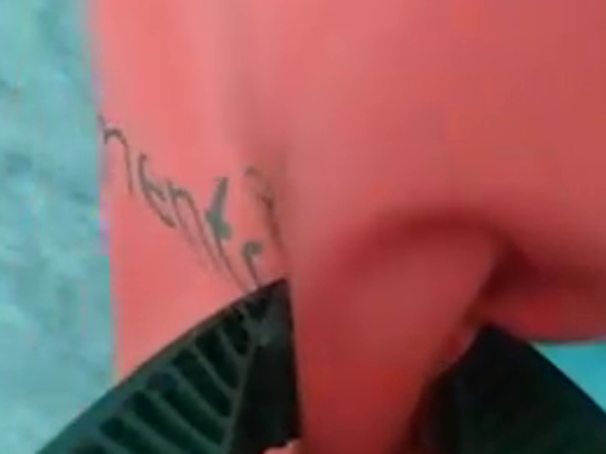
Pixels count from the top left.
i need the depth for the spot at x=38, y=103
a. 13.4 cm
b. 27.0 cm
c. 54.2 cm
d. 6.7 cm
b
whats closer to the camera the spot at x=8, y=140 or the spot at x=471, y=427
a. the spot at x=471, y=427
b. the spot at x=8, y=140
a
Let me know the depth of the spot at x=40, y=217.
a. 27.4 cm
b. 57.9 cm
a
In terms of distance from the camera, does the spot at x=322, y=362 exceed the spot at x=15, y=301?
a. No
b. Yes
a
